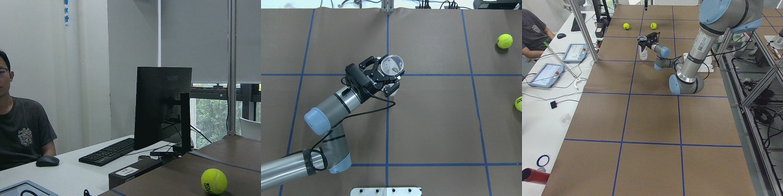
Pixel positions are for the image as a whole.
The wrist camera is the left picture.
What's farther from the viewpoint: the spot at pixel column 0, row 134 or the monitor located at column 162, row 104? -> The spot at pixel column 0, row 134 is more distant.
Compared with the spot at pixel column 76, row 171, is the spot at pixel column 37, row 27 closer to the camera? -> no
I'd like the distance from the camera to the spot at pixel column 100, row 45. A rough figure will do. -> 8 feet or so.
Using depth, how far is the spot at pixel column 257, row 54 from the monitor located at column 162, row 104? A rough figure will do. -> Roughly 5 feet.
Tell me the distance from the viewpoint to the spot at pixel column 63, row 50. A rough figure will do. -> I'd estimate 9 feet.
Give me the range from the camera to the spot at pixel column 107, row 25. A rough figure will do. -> 8 feet, roughly.
